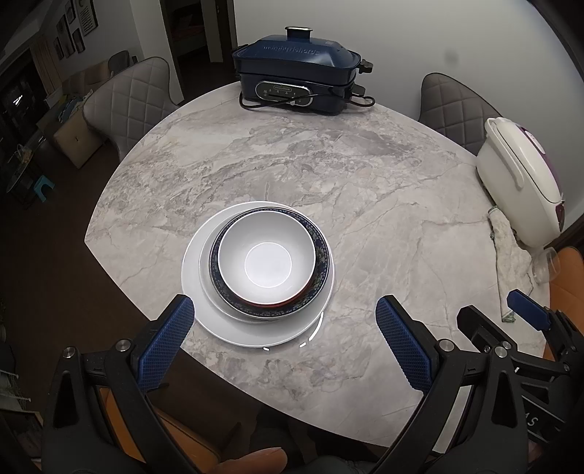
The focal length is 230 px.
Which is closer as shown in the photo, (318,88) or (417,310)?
(417,310)

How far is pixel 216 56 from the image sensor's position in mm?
2348

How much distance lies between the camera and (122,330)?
964 millimetres

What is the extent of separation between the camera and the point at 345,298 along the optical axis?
1.027 ft

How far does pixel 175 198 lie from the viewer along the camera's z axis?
39.9cm

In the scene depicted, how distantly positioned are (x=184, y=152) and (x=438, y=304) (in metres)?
0.600

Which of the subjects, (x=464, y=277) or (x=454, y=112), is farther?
(x=454, y=112)

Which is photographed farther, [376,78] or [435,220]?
[376,78]

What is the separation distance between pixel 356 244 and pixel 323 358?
7.30 inches

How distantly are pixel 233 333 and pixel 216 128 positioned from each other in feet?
1.546

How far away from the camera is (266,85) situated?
1.580 ft

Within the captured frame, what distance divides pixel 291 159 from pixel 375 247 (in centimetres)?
23.9

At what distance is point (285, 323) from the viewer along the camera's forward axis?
0.278m

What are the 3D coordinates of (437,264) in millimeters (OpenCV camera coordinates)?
(272, 54, 334)

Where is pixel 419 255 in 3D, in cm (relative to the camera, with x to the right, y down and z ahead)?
(23.5, 3.7, 34.4)

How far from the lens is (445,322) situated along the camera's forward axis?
0.932 feet

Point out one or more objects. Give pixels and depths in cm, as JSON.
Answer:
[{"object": "white bowl", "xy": [267, 259], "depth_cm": 28.2}, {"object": "round grey marble tabletop", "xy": [365, 182], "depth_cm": 41.7}, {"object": "dark blue electric cooker", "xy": [298, 71], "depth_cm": 42.9}]

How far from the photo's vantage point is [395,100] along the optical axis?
0.828 metres
